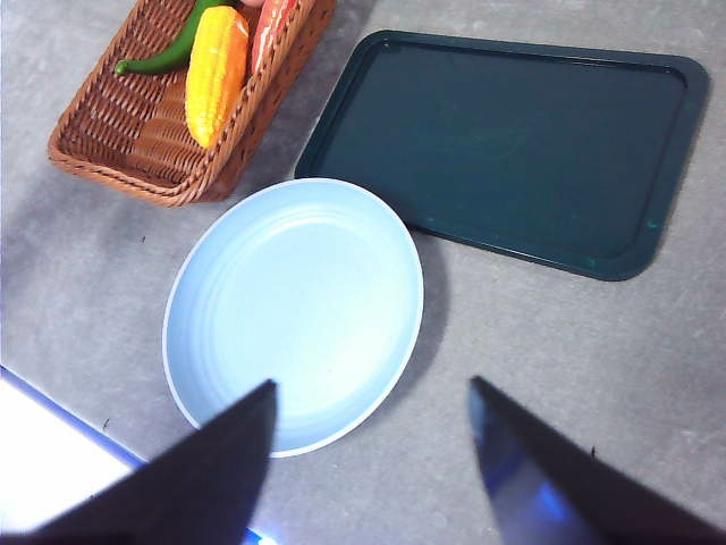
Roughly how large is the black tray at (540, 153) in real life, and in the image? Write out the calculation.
True size ≈ 26.4 cm
Edge pixels: (337, 86), (679, 178)
Size in pixels = √((679 - 337)² + (178 - 86)²) = 354 px
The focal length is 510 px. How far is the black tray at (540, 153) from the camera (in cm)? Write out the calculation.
Distance = focal length × true size / size in pixels = 510 × 26.4 / 354 = 38.0 cm
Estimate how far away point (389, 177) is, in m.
0.38
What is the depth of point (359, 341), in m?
0.35
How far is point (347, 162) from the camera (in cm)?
40.2
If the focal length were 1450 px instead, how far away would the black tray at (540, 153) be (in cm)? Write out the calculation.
Distance = focal length × true size / size in pixels = 1450 × 26.4 / 354 = 108.1 cm
